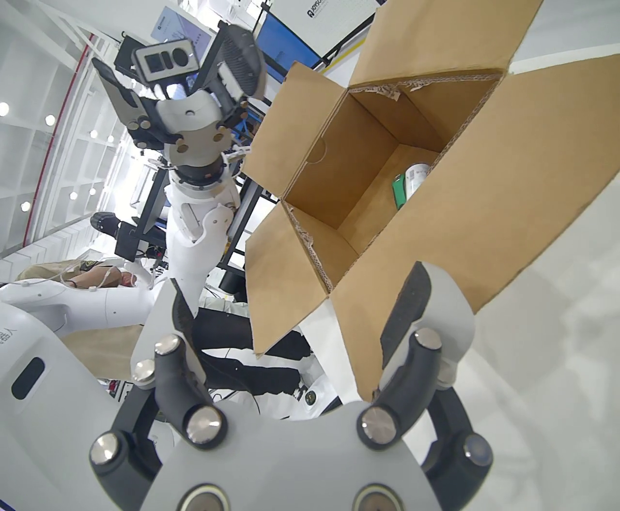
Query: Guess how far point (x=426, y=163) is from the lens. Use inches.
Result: 16.0 inches
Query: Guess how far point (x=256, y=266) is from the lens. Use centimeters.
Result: 40.4 centimeters
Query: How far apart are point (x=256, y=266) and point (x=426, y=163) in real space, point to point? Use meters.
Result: 0.350 meters
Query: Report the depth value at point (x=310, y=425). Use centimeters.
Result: 6.1 centimeters
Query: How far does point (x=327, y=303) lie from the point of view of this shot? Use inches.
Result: 20.2 inches
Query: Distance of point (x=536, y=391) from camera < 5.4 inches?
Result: no
